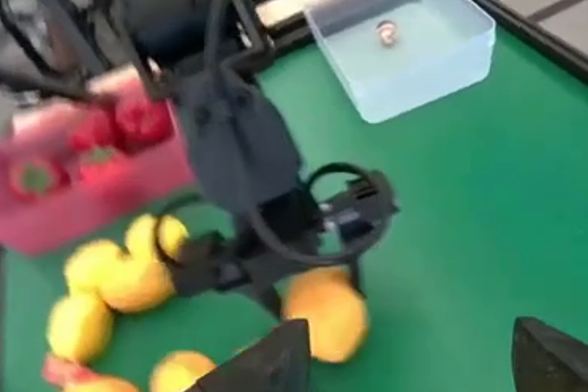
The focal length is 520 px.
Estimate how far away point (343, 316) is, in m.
0.416
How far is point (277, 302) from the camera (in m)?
0.443
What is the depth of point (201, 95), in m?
0.297
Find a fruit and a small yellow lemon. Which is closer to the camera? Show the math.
Fruit: pixel (176, 373), depth ≈ 43.1 cm
Small yellow lemon: pixel (135, 290), depth ≈ 51.8 cm
Depths: 43.1 < 51.8
Closer: fruit
